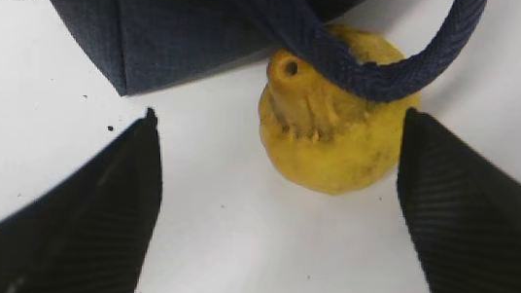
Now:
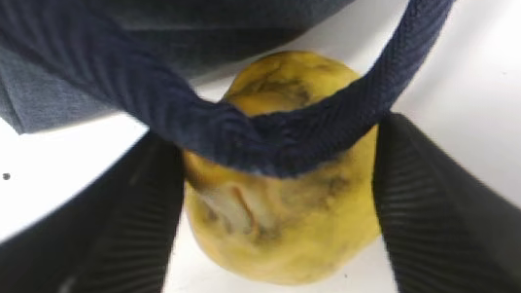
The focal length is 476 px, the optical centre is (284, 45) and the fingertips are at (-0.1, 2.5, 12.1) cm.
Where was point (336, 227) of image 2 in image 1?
[372, 137]
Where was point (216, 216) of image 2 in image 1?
[287, 127]
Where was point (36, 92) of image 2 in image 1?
[147, 56]
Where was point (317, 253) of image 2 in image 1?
[359, 158]
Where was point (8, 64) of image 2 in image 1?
[131, 32]
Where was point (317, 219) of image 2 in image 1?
[358, 129]
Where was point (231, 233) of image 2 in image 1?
[299, 138]
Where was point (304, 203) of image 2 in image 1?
[349, 113]
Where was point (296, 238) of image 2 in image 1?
[344, 143]
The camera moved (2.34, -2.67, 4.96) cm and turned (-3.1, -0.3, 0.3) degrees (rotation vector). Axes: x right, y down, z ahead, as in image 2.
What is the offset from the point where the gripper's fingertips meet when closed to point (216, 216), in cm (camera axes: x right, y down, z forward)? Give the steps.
Match in image 1: (287, 127)
Lens distortion: small
Without the rotation = (287, 127) rotated by (3.1, 0.3, -0.3) degrees = (290, 101)
Parallax in y = 101 - 216 = -115 px
Pixels from centre = 101 - 45 = 56 px
Depth = (focal length * move down - pixels from centre * move ahead) / parallax = (476 * (-2.67) - 56 * 4.96) / (-115) = (-1270.92 - 277.76) / (-115) = -1548.68 / (-115) = 13.5 cm
Right of the camera = (x - centre x) * depth / focal length = (216 - 284) * 13.5 / 476 = -1.9 cm
Down from the camera = (y - centre y) * depth / focal length = (216 - 45) * 13.5 / 476 = 4.8 cm
Offset = (right, down, depth) - fingertips = (-1.9, 4.8, 13.5) - (-0.1, 2.5, 12.1) = (-1.8, 2.3, 1.4) cm
Between the fingers? no
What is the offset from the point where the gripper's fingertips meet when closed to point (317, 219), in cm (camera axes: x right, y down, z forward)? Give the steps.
Match in image 1: (358, 129)
Lens distortion: small
Without the rotation = (358, 129) rotated by (3.1, 0.3, -0.3) degrees = (360, 102)
Parallax in y = 102 - 219 = -117 px
Pixels from centre = 102 - 45 = 57 px
Depth = (focal length * move down - pixels from centre * move ahead) / parallax = (476 * (-2.67) - 57 * 4.96) / (-117) = (-1270.92 - 282.72) / (-117) = -1553.64 / (-117) = 13.3 cm
Right of the camera = (x - centre x) * depth / focal length = (317 - 284) * 13.3 / 476 = 0.9 cm
Down from the camera = (y - centre y) * depth / focal length = (219 - 45) * 13.3 / 476 = 4.9 cm
Offset = (right, down, depth) - fingertips = (0.9, 4.9, 13.3) - (-0.1, 2.5, 12.1) = (1.0, 2.4, 1.2) cm
Between the fingers? no
